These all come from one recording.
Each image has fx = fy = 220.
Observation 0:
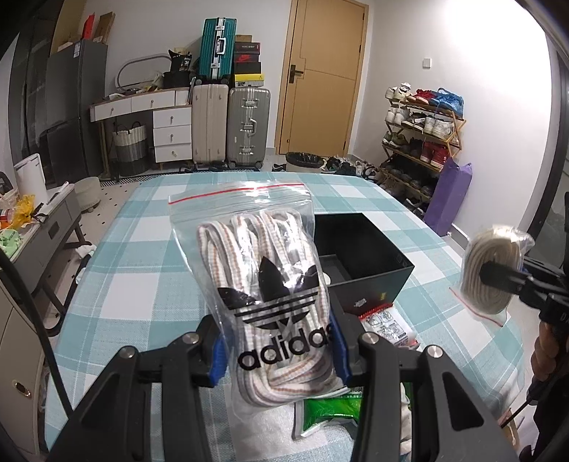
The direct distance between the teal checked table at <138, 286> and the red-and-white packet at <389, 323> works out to 0.297 meters.
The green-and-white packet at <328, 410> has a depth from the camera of 0.131 meters.
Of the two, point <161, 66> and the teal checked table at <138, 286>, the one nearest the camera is the teal checked table at <138, 286>.
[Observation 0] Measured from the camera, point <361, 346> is 0.072 meters away.
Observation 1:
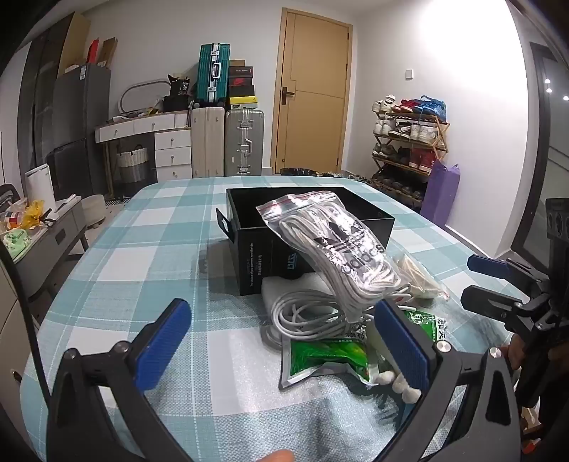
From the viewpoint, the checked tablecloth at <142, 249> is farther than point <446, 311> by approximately 0.066 meters.
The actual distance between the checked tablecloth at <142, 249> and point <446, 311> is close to 0.399 meters.
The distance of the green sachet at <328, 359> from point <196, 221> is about 0.297 meters.
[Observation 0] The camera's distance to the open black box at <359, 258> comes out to 0.297 meters.
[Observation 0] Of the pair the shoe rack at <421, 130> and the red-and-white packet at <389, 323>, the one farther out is the shoe rack.
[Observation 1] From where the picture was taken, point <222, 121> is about 1.647 meters away.
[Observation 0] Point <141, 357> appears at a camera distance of 0.061 meters.
